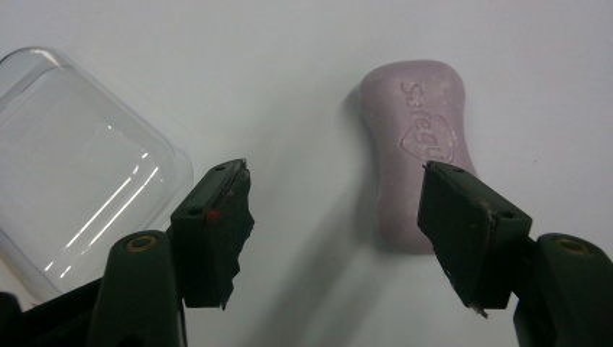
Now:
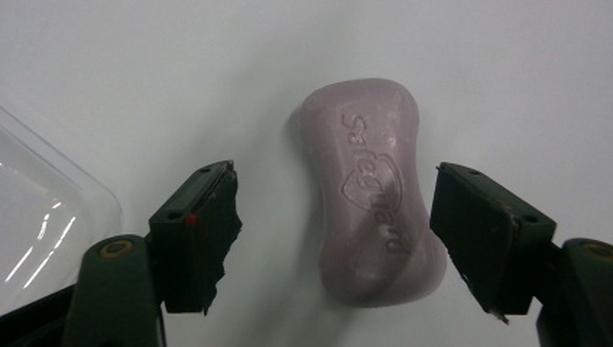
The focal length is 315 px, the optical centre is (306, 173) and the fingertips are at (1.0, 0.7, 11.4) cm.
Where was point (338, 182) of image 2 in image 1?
[397, 137]
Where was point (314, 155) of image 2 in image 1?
[373, 118]
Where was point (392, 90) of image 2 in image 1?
[444, 66]
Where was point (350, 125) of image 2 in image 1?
[408, 91]
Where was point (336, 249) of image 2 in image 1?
[394, 196]
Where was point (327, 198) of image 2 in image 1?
[384, 154]
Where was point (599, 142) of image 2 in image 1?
out of view
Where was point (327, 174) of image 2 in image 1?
[386, 132]
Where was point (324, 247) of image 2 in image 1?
[382, 197]
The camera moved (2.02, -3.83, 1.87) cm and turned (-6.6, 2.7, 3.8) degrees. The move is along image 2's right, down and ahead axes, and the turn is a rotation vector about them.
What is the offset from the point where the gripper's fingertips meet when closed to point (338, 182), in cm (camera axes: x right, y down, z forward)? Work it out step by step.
In image 1: (397, 137)
Lens distortion: small
Without the rotation = (397, 137) rotated by (6.6, -2.7, -3.8) degrees = (379, 95)
Shift in y = 95 - 182 = -87 px
Pixels from centre = 95 - 173 = -78 px
Depth = (focal length * move down - pixels from centre * move ahead) / shift = (315 * (-3.83) - (-78) * 1.87) / (-87) = (-1206.45 - (-145.86)) / (-87) = -1060.59 / (-87) = 12.2 cm
Right of the camera = (x - centre x) * depth / focal length = (338 - 306) * 12.2 / 315 = 1.2 cm
Down from the camera = (y - centre y) * depth / focal length = (182 - 173) * 12.2 / 315 = 0.3 cm
From the fingertips = (right, down, depth) - fingertips = (1.2, 0.3, 12.2) - (1.0, 0.7, 11.4) = (0.2, -0.4, 0.8) cm
Is that point where the fingertips would close? maybe
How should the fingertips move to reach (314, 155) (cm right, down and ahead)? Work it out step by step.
In image 1: (373, 118)
Lens distortion: small
Without the rotation = (373, 118) rotated by (6.6, -2.7, -3.8) degrees = (354, 76)
Shift in y = 76 - 155 = -79 px
Pixels from centre = 76 - 173 = -97 px
Depth = (focal length * move down - pixels from centre * move ahead) / shift = (315 * (-3.83) - (-97) * 1.87) / (-79) = (-1206.45 - (-181.39)) / (-79) = -1025.06 / (-79) = 13.0 cm
Right of the camera = (x - centre x) * depth / focal length = (314 - 306) * 13.0 / 315 = 0.3 cm
Down from the camera = (y - centre y) * depth / focal length = (155 - 173) * 13.0 / 315 = -0.7 cm
From the fingertips = (right, down, depth) - fingertips = (0.3, -0.7, 13.0) - (1.0, 0.7, 11.4) = (-0.7, -1.4, 1.6) cm
Is that point where the fingertips would close? no
